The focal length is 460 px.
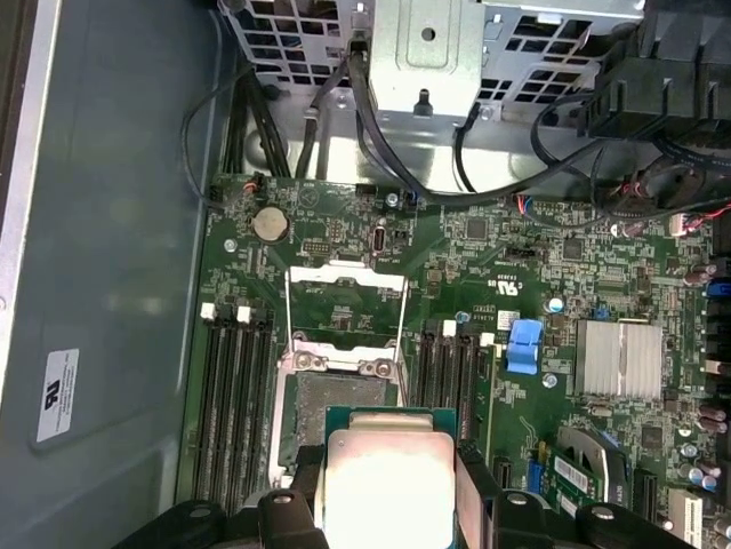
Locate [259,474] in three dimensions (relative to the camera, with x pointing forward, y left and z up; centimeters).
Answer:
(26.0, 6.0, -11.2)

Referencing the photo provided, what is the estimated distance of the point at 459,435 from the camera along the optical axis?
259mm

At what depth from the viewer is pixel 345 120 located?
29.3 centimetres

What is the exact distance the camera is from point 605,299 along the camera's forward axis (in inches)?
10.52

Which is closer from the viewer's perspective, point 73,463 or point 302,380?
point 73,463

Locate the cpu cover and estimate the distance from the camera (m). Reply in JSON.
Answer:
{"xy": [346, 300], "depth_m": 0.269}

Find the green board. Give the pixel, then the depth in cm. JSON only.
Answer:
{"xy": [548, 286], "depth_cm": 26.8}

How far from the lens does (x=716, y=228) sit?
0.267 metres

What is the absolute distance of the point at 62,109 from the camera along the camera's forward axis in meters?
0.135

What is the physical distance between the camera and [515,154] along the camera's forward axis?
11.39 inches

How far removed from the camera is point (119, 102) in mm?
170

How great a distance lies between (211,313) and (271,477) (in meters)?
0.100

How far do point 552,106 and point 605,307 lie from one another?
12.3 centimetres

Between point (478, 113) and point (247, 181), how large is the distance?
14.9cm

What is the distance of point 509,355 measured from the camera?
0.262 metres

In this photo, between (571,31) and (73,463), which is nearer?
(73,463)

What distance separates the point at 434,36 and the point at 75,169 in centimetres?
15.2

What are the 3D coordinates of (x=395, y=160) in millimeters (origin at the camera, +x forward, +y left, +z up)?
(225, -16, 59)
